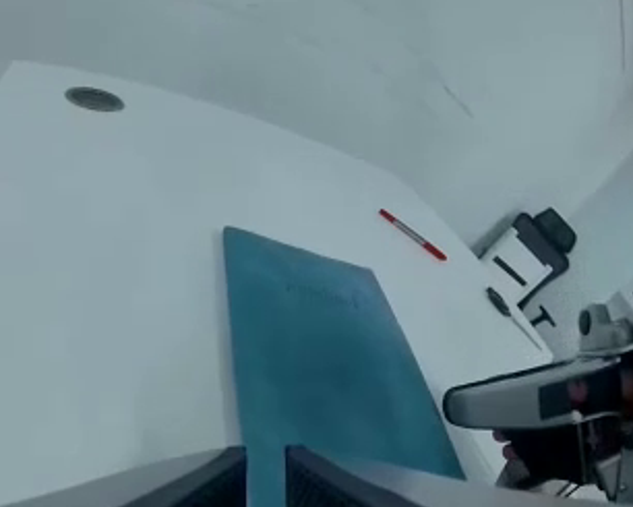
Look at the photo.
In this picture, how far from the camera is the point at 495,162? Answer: Its depth is about 152 cm.
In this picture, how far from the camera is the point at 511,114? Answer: Its depth is about 130 cm.
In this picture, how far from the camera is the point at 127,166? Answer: Its depth is about 22 cm.
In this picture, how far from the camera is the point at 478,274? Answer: Its depth is about 63 cm.
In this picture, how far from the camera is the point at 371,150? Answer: Its depth is about 107 cm.
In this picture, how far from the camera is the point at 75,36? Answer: Its depth is about 42 cm.
